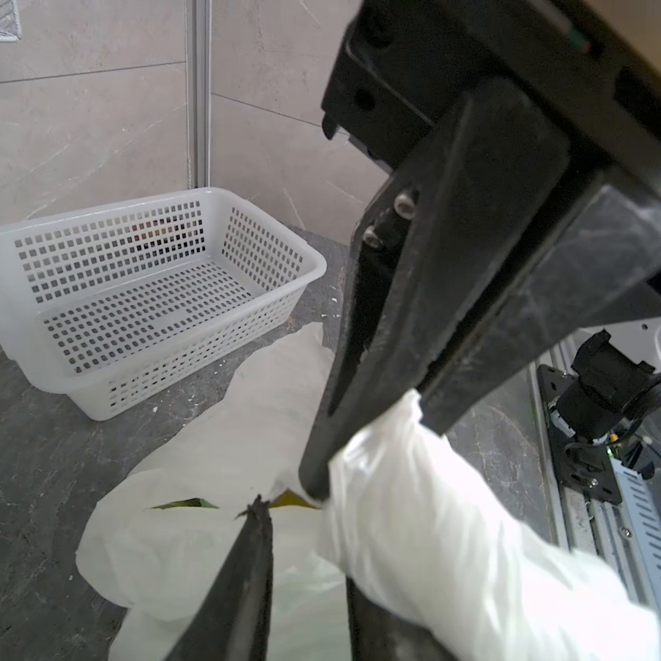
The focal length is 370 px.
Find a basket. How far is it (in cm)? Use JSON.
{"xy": [122, 292], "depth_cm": 53.0}
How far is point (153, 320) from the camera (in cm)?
50.5
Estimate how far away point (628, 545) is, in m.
0.398
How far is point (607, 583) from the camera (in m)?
0.060
